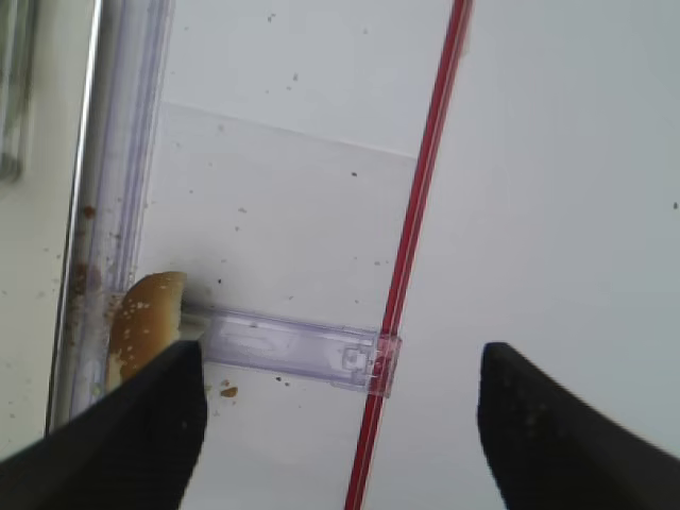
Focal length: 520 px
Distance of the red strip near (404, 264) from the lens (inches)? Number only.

12.4

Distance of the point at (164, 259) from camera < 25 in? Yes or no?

yes

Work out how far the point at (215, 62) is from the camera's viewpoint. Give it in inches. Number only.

11.5

